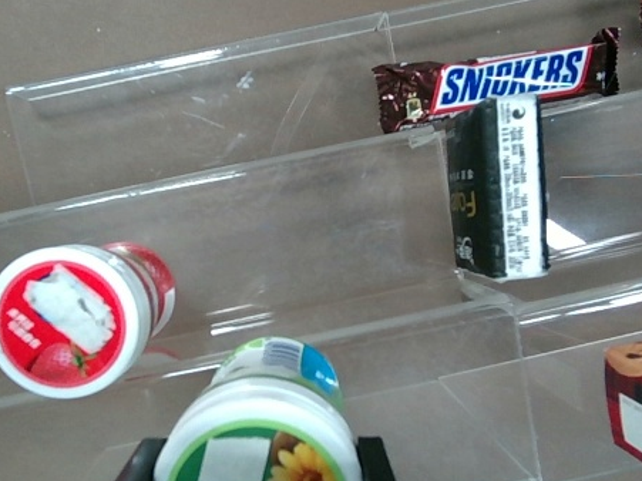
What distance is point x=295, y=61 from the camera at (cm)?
About 36.1cm.
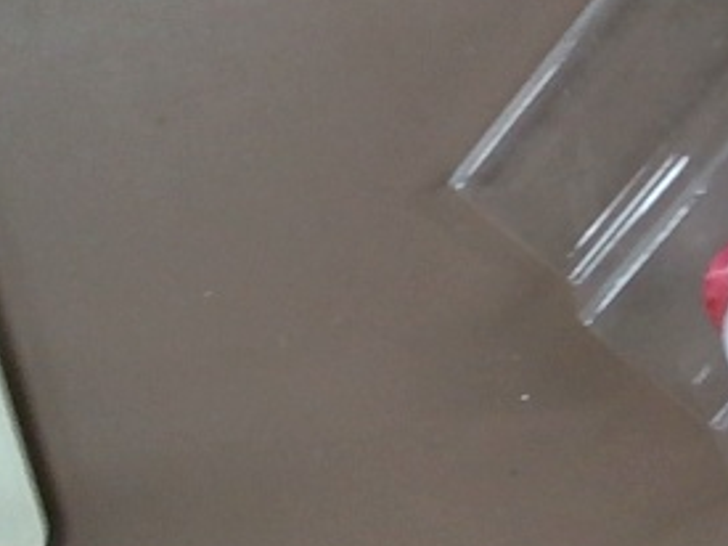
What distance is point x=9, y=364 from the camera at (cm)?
About 58.8cm.
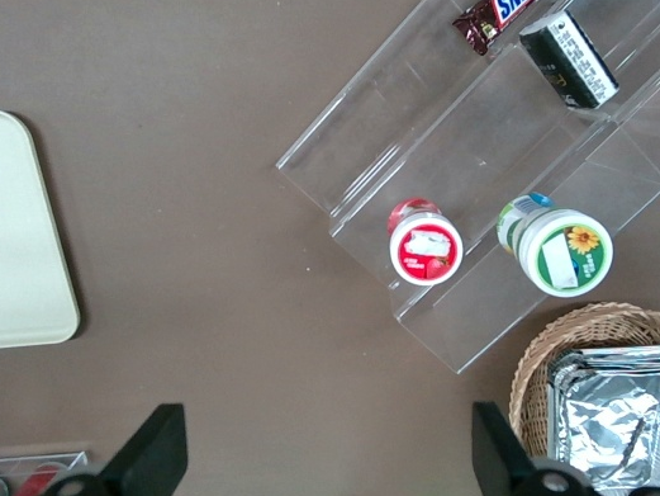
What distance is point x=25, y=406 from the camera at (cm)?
About 63.7cm.
